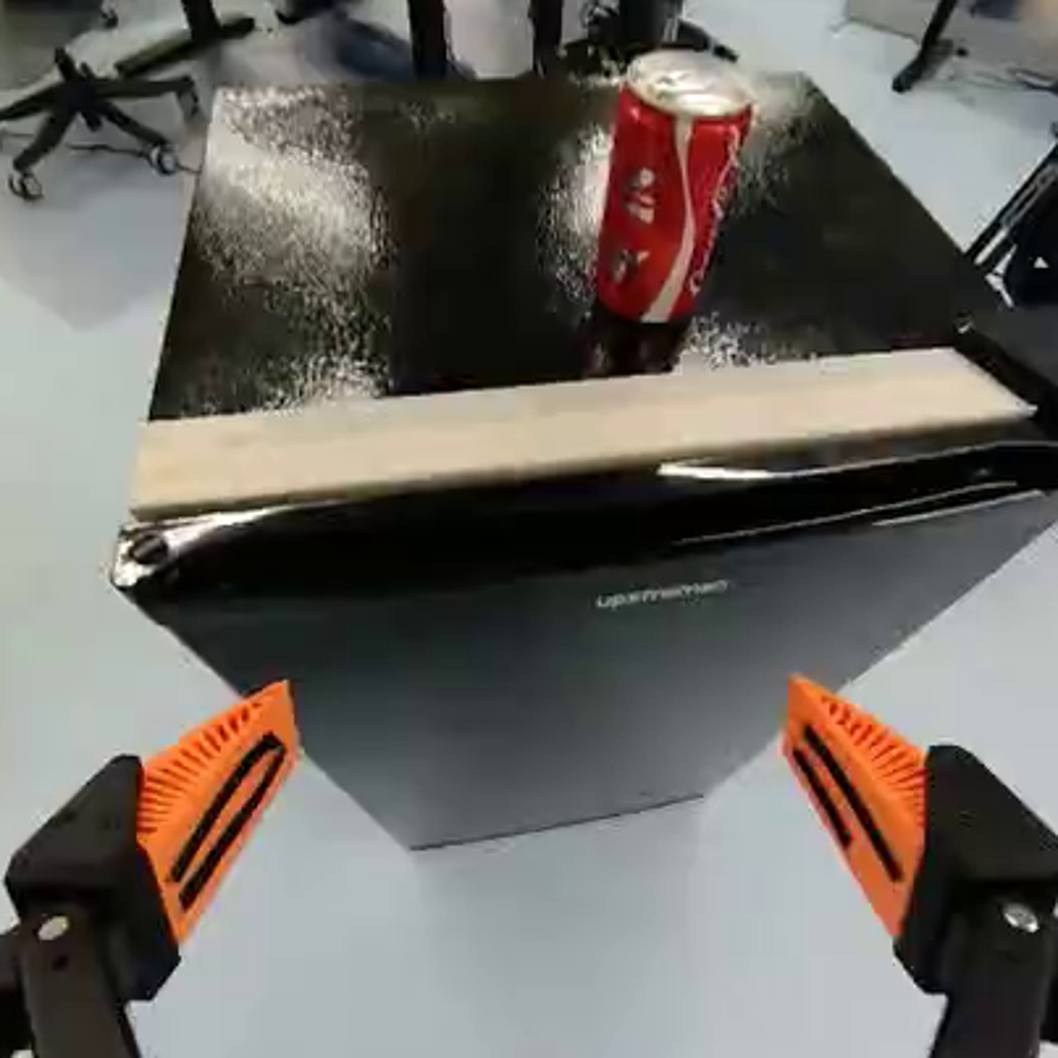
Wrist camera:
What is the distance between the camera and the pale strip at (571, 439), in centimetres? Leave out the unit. 28.9
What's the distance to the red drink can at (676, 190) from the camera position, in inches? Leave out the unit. 10.7
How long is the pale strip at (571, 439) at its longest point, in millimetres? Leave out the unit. 418
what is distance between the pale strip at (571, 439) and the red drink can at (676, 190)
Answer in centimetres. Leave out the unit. 11.6
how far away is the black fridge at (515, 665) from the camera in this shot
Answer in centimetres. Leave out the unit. 37.0
